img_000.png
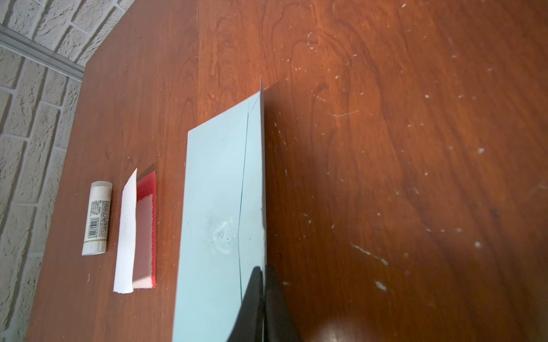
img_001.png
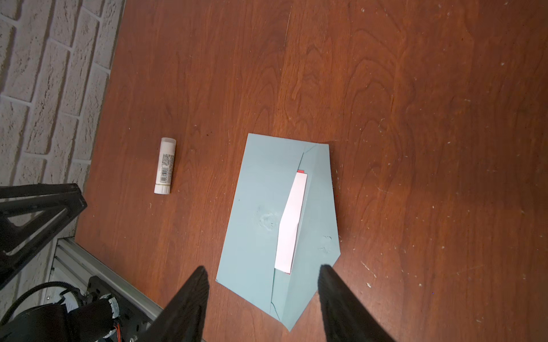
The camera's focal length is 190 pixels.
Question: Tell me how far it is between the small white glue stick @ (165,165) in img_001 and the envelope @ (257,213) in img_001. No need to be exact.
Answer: 20 centimeters

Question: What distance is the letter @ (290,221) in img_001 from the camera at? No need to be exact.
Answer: 26 centimeters

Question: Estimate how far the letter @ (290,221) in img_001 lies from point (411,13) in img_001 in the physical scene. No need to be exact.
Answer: 28 centimeters

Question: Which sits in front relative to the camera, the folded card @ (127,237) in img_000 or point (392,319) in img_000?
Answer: point (392,319) in img_000

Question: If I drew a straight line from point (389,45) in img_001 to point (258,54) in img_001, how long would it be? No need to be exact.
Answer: 18 centimeters

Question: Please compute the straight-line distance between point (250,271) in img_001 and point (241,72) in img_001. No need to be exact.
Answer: 29 centimeters

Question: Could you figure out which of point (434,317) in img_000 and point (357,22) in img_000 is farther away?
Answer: point (357,22) in img_000

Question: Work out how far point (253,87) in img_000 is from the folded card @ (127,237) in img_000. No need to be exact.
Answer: 22 centimeters

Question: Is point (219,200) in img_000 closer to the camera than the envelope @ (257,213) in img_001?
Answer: yep

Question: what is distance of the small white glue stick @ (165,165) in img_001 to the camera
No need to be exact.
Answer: 35 centimeters

